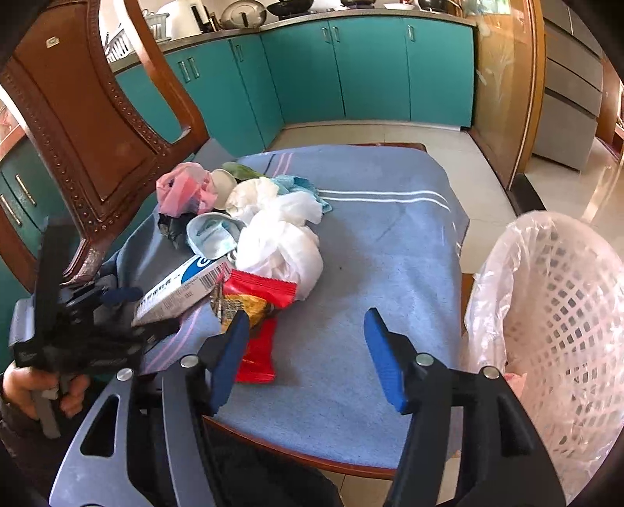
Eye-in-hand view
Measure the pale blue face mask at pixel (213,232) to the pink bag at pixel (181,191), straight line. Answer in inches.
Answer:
~2.1 in.
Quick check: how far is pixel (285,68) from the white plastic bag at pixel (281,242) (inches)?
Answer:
~58.2 in.
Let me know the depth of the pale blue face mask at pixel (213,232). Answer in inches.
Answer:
~8.7 in.
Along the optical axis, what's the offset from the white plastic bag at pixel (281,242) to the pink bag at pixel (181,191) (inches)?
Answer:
~1.5 in.
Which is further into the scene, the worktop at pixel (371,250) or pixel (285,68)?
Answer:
Pixel (285,68).
